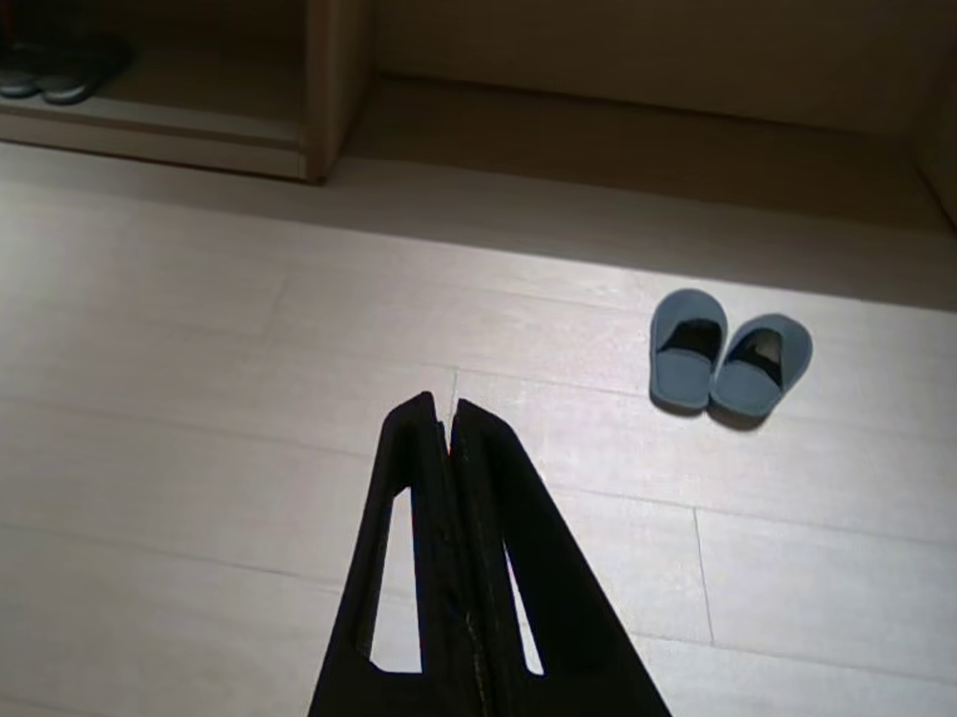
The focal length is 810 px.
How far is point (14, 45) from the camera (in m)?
1.520
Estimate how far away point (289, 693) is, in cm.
77.9
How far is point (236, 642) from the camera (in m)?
0.816
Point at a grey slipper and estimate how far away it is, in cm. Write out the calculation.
Pixel: (688, 320)
Edge pixels: (652, 340), (718, 358)
Span in the image = sqrt((718 - 652)**2 + (358 - 340)**2) = 68 px
Real span ~ 9.6 cm
Depth = focal length * real span / span in the image = 810 * 9.6 / 68 = 114.4 cm
